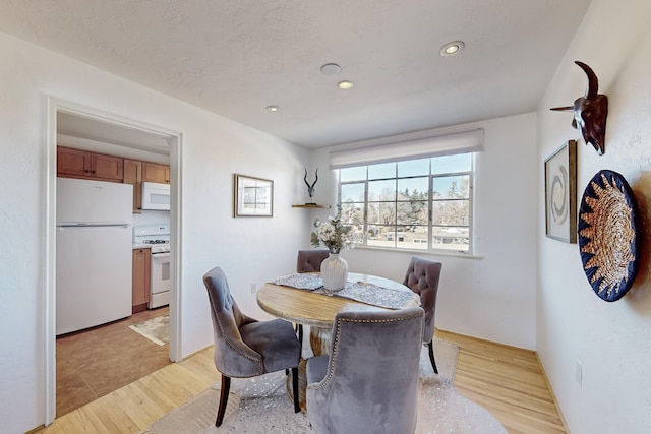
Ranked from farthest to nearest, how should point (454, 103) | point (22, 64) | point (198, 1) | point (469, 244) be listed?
point (469, 244) → point (454, 103) → point (22, 64) → point (198, 1)

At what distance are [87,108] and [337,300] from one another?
7.44 ft

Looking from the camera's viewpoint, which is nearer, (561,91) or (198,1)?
(198,1)

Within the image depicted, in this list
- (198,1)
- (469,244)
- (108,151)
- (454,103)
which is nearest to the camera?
(198,1)

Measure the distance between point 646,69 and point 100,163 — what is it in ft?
15.7

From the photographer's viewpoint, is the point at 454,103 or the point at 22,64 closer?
the point at 22,64

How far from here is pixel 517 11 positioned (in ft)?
4.41

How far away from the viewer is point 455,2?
1288 mm

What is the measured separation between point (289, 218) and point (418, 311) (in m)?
2.88

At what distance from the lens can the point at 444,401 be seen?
1922mm

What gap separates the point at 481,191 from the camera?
289cm

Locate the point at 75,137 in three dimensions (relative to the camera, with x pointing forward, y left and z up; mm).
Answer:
(3238, 3086, 980)

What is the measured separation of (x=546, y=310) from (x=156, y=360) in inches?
138

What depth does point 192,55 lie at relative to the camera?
1738 millimetres

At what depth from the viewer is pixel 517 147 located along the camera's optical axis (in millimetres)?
2701

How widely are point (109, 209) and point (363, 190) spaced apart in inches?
129

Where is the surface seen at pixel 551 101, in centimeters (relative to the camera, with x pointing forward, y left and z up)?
(203, -175, 90)

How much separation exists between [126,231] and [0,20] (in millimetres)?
2473

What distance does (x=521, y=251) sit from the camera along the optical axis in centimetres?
267

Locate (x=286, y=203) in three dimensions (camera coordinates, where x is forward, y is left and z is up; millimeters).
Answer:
(3775, 564, 190)

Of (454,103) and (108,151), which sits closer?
(454,103)

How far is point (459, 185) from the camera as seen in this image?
120 inches

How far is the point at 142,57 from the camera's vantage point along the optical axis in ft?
5.82
